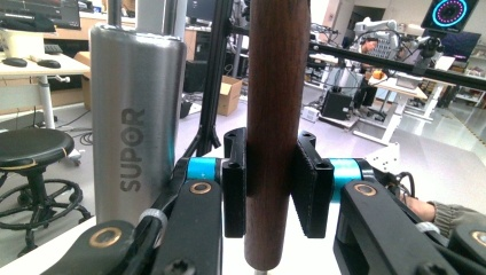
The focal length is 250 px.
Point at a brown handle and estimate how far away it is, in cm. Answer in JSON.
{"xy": [281, 16], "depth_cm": 7.2}
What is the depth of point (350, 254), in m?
0.07
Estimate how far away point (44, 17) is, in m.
1.42
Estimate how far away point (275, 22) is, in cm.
7.2
